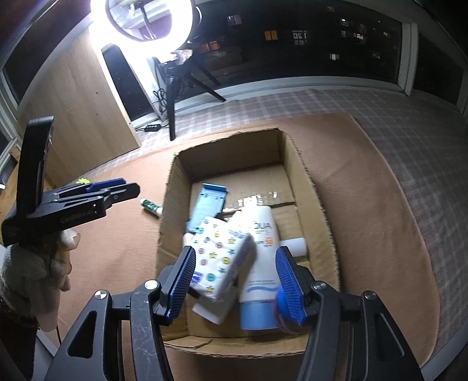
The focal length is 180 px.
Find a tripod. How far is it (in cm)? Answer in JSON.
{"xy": [173, 97], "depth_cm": 35.6}
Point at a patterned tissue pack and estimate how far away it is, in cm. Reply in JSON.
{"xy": [222, 258], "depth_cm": 16.2}
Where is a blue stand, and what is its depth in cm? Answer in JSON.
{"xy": [208, 205], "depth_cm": 25.1}
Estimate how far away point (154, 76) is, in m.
0.379
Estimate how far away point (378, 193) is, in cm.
21.5
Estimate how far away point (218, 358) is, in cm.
15.7
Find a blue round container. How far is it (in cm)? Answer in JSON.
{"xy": [279, 303], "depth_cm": 14.7}
